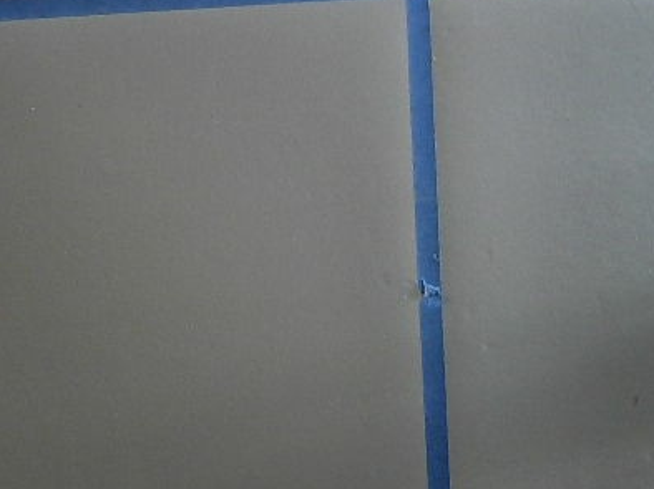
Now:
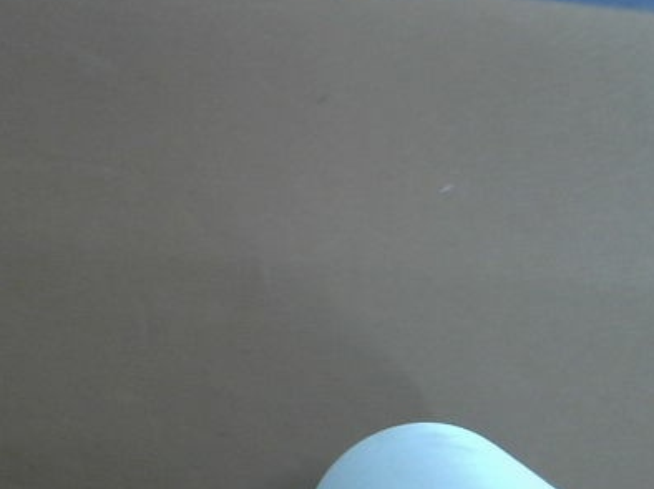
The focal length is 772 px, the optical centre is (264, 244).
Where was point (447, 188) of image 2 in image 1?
out of view
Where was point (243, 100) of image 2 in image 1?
out of view
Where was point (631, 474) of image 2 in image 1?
out of view
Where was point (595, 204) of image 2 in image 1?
out of view
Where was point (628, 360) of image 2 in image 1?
out of view
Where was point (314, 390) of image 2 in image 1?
out of view
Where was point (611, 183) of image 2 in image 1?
out of view
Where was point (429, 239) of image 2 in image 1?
out of view
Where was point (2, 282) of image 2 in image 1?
out of view
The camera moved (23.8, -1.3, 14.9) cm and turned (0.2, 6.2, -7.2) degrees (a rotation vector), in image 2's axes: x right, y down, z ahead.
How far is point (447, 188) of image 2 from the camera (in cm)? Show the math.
In image 1: out of view, so can't triangulate
Estimated depth ≈ 21.6 cm
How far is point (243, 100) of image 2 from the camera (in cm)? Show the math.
In image 1: out of view, so can't triangulate
Estimated depth ≈ 21.0 cm
